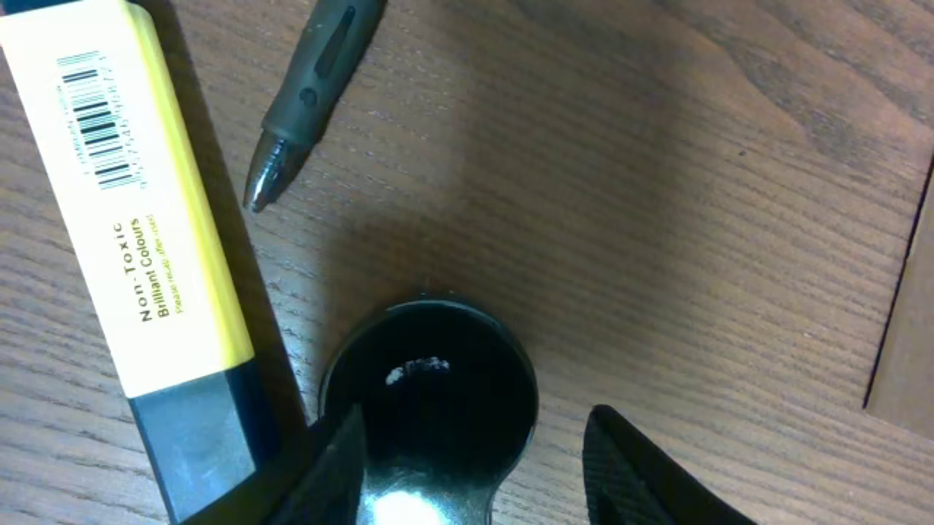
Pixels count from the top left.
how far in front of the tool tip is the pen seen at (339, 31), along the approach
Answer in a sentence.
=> The approach-axis offset between the TCP and the pen seen at (339, 31) is 4.0 cm.
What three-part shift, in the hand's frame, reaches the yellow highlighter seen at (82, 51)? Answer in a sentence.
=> Along the gripper's own axes, the yellow highlighter seen at (82, 51) is offset from the fingertips by 7.1 cm to the left, 6.9 cm up and 2.5 cm forward.
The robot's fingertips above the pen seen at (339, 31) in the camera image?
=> No.
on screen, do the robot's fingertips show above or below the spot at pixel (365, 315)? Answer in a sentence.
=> The robot's fingertips appear below the spot at pixel (365, 315) in the 2D image.
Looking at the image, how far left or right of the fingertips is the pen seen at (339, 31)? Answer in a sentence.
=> Compared with the fingertips, the pen seen at (339, 31) sits off to the side by 2.7 cm to the left.
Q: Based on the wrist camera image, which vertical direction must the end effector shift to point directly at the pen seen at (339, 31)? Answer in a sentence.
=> From the wrist cam's viewpoint, getting the tool on the pen seen at (339, 31) means going up.
